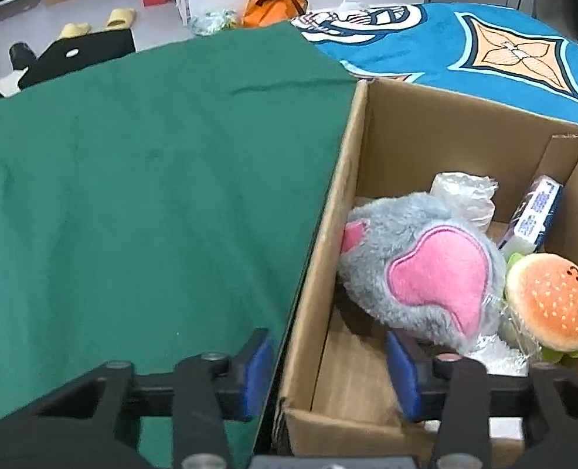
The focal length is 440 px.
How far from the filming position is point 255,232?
0.997 ft

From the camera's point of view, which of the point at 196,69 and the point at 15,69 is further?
the point at 15,69

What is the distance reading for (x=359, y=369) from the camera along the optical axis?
0.701 feet

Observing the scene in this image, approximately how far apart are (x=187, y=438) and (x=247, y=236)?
237 millimetres

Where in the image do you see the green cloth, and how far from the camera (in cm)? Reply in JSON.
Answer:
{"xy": [103, 207], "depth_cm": 33.0}

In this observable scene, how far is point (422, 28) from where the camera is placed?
1.676ft

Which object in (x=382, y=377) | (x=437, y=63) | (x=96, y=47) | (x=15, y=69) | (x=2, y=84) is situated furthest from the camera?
(x=15, y=69)

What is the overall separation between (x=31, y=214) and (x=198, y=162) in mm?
156

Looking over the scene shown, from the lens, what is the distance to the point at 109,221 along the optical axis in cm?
31.9

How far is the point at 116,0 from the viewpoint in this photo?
186.1 centimetres

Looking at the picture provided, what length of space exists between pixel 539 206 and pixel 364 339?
0.411ft

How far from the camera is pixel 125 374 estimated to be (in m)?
0.090

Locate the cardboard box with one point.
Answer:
[319, 254]

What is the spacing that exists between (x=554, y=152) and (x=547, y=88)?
26.2 cm

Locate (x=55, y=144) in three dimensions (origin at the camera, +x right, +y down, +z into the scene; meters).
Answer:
(-0.238, -0.089, 0.390)

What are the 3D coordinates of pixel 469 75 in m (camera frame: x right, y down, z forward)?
(0.200, -0.181, 0.438)

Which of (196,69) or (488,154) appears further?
(196,69)

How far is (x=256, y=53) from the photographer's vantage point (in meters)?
0.474

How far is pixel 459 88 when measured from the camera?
42.0 centimetres
